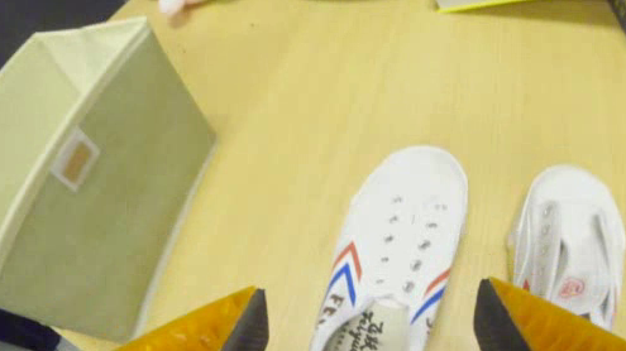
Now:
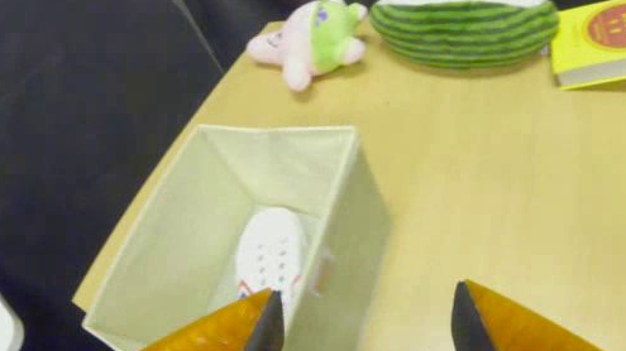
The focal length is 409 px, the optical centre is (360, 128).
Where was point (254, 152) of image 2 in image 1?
[79, 57]
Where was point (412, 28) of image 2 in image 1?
out of view
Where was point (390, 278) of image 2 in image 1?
[203, 198]
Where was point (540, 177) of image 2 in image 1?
[391, 98]
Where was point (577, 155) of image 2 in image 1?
[440, 78]
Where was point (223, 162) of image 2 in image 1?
[61, 73]
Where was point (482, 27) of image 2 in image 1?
out of view
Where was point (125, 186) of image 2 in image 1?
hidden
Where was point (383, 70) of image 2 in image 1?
out of view
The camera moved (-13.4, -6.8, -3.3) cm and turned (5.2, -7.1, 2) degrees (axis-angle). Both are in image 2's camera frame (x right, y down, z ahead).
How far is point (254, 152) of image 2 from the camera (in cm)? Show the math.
In image 1: (79, 57)
Lens distortion: too large to triangulate
Depth ≈ 40.2 cm
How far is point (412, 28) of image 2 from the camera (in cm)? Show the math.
In image 1: out of view, so can't triangulate
Depth ≈ 59.1 cm
